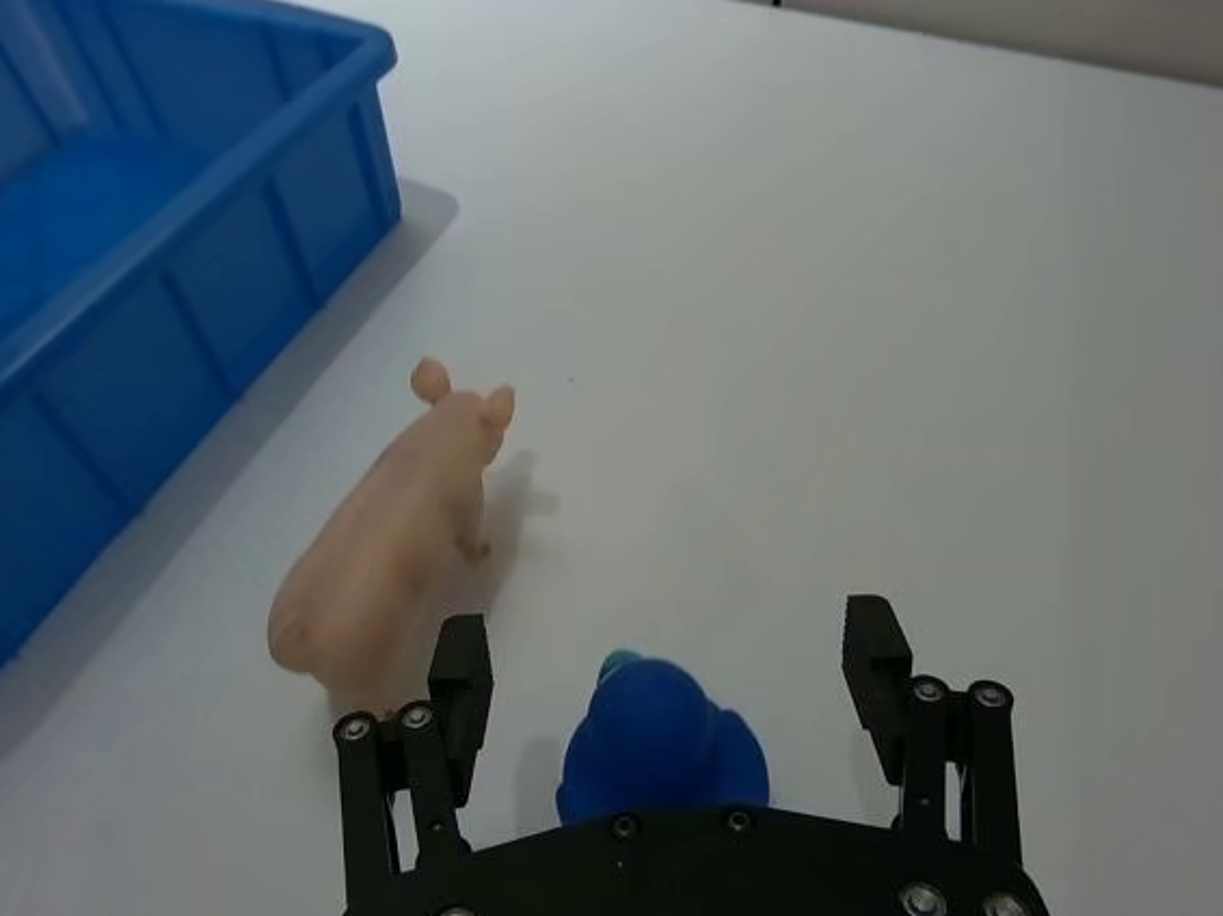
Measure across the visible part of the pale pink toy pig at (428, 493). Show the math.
Actual size ≈ 8.5 cm
Opposite edges: (314, 679), (495, 387)
Apparent size = √((495 - 314)² + (679 - 387)²) = 344 px
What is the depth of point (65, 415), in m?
0.211
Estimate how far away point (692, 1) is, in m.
0.456
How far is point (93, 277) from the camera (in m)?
0.207
